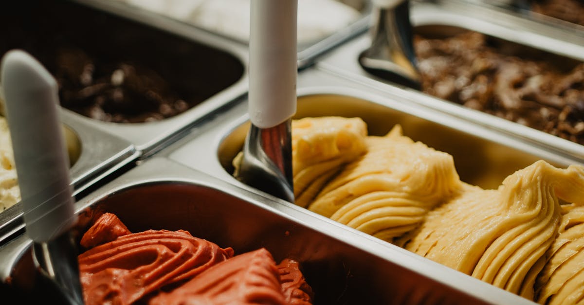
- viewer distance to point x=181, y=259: 357 mm
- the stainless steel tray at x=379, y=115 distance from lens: 496 mm
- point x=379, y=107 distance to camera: 494 mm
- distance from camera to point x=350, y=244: 371 mm
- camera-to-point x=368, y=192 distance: 415 mm
